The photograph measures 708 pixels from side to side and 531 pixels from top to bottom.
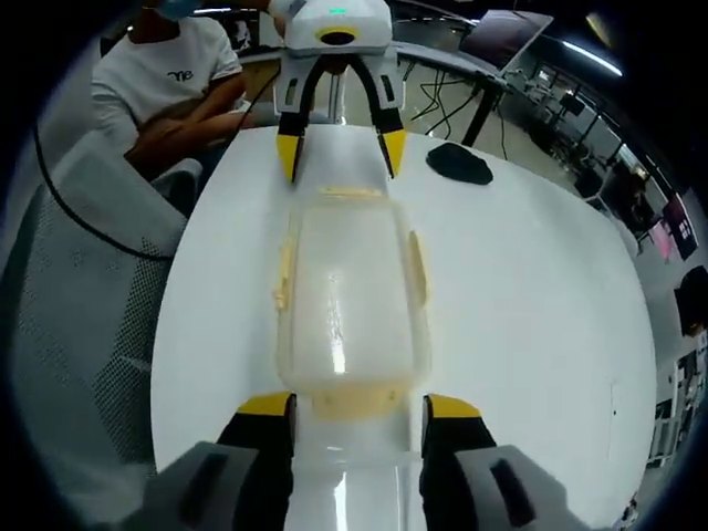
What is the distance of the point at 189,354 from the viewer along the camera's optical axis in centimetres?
14.4

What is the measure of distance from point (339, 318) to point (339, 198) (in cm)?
12.5

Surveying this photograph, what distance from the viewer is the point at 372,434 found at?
137 mm

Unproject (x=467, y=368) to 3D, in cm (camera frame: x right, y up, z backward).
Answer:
(9.1, -7.0, -16.5)

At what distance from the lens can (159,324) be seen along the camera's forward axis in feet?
0.487

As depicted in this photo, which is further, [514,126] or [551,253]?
[514,126]

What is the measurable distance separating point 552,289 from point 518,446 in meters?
0.192

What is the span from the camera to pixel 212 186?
0.223 meters

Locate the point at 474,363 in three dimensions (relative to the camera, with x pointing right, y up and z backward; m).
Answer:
(0.098, -0.067, -0.167)

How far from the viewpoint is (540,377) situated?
16.5 centimetres

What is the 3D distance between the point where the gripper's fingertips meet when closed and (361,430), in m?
0.049

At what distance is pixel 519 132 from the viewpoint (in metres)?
2.576

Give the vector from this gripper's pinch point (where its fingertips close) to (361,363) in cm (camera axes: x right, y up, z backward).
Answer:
(-0.7, -0.2, -3.1)

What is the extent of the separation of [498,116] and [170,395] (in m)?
4.760

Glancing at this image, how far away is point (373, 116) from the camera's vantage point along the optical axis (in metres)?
0.166

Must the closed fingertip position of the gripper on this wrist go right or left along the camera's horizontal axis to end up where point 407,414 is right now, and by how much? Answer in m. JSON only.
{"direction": "right", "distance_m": 0.026}

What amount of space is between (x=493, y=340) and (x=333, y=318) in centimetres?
14.3

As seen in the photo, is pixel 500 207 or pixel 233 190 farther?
pixel 500 207

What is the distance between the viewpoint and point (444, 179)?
0.885 ft

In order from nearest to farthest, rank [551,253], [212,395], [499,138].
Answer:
[212,395]
[551,253]
[499,138]

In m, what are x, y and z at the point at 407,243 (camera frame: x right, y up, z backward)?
(0.048, 0.036, -0.211)

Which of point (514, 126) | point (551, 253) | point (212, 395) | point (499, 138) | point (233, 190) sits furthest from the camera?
point (514, 126)

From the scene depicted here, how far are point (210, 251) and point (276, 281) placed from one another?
76 millimetres

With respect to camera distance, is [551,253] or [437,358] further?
[551,253]

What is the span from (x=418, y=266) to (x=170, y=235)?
24.9 centimetres

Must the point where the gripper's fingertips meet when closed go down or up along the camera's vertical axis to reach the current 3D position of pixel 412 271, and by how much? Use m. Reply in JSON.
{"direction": "up", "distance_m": 0.065}

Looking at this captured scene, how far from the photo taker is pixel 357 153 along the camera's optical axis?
0.272m
